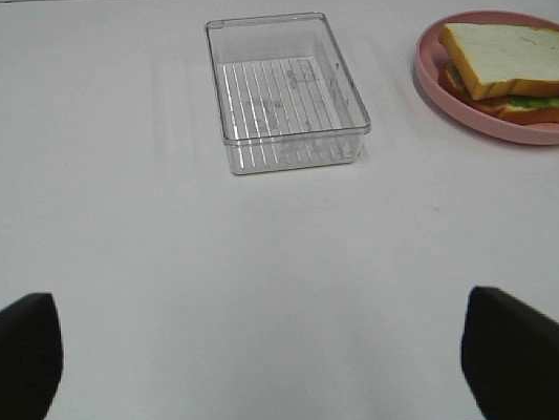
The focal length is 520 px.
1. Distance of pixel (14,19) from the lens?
62.1 centimetres
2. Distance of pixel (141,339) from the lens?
37.5 centimetres
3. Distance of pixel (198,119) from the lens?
52.4 centimetres
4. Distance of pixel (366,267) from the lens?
42.2 centimetres
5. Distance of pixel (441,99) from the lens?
52.8 centimetres
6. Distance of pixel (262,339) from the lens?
37.9 centimetres
